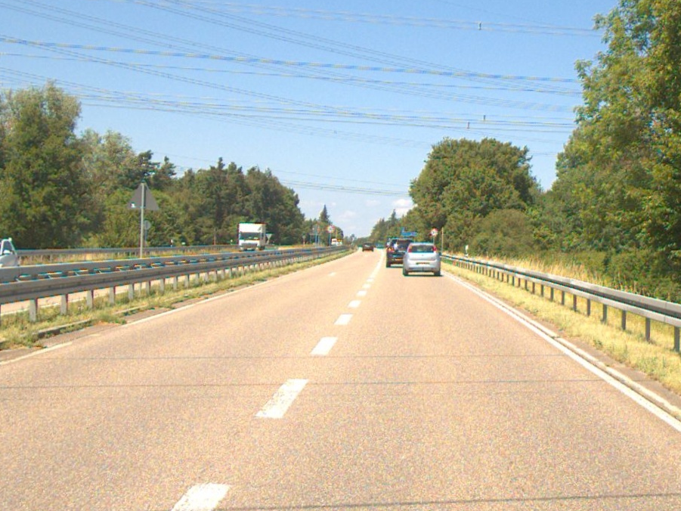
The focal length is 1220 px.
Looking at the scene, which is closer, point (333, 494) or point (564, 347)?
point (333, 494)

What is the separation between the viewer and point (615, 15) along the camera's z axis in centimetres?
3610

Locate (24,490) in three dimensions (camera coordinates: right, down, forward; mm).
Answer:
(-1955, 1390, 7810)

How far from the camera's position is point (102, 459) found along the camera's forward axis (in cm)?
877

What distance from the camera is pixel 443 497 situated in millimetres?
7346

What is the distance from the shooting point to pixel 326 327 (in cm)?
2169

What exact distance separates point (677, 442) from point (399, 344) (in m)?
9.14

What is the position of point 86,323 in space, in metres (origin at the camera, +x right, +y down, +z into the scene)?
(-4.42, 1.14, 21.82)

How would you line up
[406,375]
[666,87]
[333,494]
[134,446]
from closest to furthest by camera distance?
[333,494]
[134,446]
[406,375]
[666,87]

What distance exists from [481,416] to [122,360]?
6.40 m

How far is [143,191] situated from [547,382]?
795 inches

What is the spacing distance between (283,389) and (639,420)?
3.92 m

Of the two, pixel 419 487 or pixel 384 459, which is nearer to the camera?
pixel 419 487

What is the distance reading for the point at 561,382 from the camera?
13379 millimetres

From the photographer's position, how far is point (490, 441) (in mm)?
9464

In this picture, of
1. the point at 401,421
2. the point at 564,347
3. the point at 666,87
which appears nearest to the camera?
the point at 401,421

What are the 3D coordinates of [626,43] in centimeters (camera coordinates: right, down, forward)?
(821, -582, 3452)

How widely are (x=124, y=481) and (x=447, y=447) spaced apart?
246 cm

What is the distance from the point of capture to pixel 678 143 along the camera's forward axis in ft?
85.6

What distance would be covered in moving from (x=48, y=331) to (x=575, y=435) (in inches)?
463

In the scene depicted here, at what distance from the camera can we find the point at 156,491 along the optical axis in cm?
757

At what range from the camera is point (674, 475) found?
7896 millimetres
